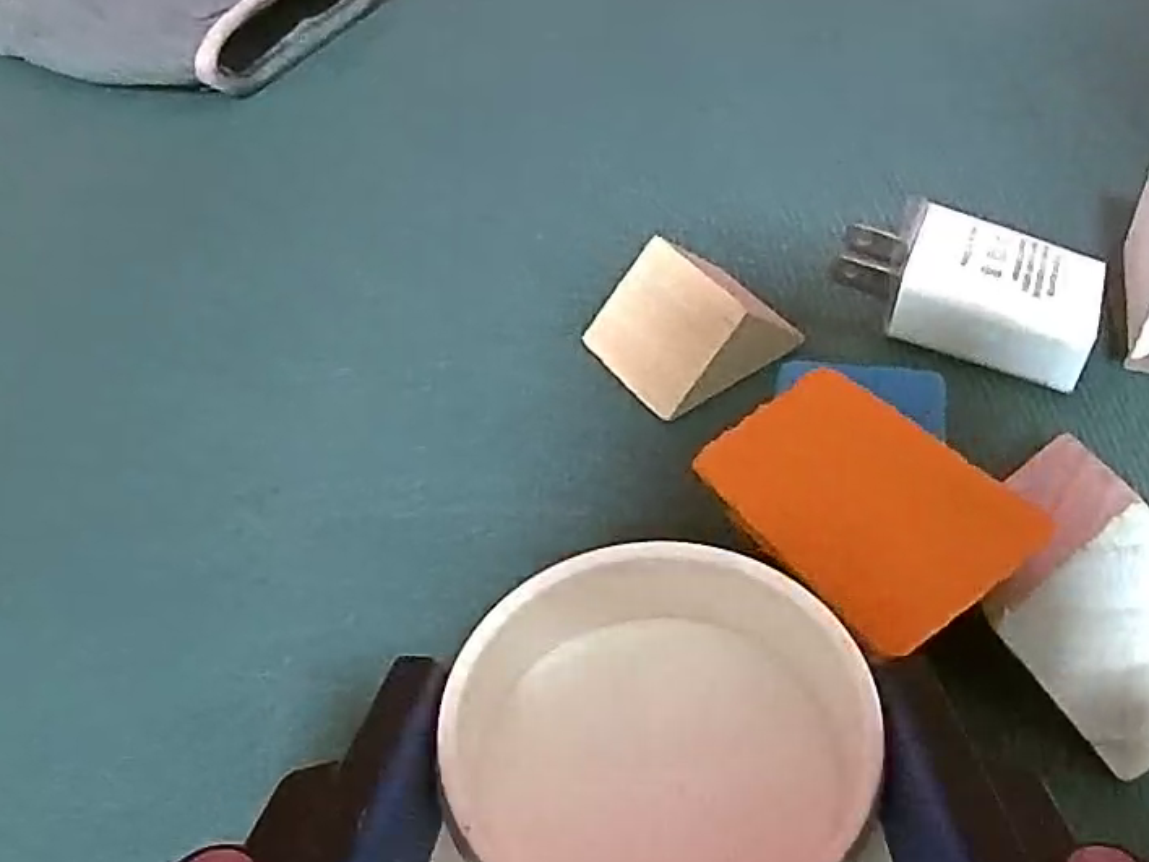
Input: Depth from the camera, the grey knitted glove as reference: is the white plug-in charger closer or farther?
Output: Closer
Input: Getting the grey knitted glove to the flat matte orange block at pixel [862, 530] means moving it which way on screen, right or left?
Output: Right
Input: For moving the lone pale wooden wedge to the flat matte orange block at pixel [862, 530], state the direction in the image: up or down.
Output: Down
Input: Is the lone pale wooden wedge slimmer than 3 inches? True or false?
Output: True
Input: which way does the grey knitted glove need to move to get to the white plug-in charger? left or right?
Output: Right
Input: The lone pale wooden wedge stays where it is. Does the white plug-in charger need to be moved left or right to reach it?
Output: Left
